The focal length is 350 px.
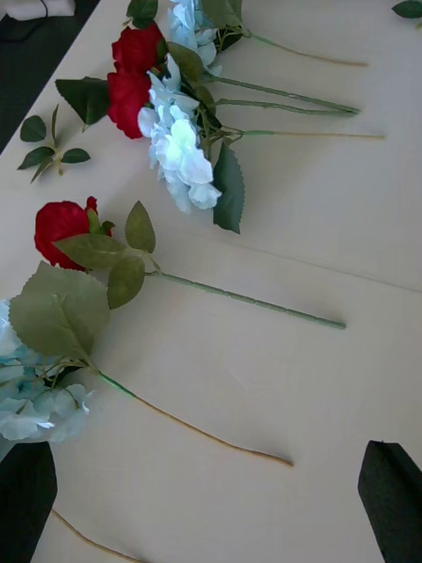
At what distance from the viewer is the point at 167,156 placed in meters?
0.35

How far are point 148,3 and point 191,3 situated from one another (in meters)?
0.16

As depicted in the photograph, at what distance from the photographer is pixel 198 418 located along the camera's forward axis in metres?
0.34

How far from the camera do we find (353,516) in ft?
0.95

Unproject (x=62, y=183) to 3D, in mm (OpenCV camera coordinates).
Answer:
(-201, -136, 473)

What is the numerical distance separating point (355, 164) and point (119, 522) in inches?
17.90

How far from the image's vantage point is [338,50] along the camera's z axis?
47.8 centimetres

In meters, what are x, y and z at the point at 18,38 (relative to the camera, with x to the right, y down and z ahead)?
(-1.049, -1.339, 1.873)

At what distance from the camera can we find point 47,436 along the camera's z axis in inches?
13.05

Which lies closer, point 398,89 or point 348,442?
point 348,442

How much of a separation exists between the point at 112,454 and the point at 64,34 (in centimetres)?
221.4

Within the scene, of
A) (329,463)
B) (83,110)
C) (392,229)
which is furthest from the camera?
(83,110)

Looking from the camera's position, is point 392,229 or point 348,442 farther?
point 392,229

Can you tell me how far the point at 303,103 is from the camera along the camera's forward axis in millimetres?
455

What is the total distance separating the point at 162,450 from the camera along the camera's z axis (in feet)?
1.09

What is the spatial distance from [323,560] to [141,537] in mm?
157

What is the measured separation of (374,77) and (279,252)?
0.28 metres

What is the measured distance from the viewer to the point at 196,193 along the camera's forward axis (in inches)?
14.22

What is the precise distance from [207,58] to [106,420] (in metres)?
0.49

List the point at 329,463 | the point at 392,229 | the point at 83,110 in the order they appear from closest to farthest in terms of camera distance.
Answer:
the point at 329,463 → the point at 392,229 → the point at 83,110

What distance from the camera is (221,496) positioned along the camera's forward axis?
0.31m

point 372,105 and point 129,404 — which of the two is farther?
point 372,105

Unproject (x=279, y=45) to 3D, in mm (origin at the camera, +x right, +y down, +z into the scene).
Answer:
(103, -347, 501)
